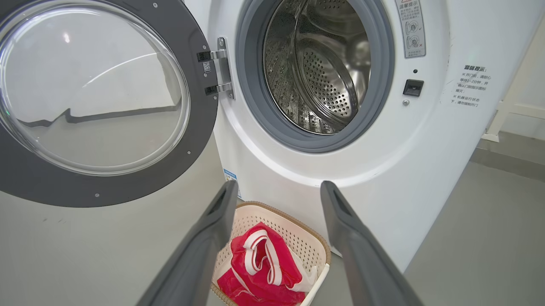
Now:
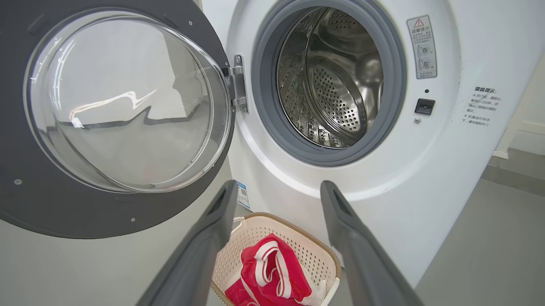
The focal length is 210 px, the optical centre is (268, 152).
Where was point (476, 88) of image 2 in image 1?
[465, 67]
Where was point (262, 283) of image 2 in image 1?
[252, 271]
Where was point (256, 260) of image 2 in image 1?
[245, 249]
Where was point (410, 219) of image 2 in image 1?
[398, 204]
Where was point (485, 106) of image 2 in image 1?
[475, 86]
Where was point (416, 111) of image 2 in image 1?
[404, 93]
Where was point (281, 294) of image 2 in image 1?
[271, 281]
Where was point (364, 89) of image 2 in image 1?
[355, 73]
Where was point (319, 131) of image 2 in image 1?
[310, 117]
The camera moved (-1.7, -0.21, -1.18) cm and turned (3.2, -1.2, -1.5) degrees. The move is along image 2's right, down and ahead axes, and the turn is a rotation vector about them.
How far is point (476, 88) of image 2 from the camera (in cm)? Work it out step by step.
Same point in image 1: (465, 67)
Lens distortion: too large to triangulate
Estimated depth ≈ 23.6 cm
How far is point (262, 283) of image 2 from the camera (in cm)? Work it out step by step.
Same point in image 1: (252, 271)
Lens distortion: small
Without the rotation = (252, 271) rotated by (-3.2, 1.2, 1.5) degrees = (253, 286)
Parallax in x = 253 − 262 = -9 px, too small to triangulate
Estimated depth ≈ 37.5 cm
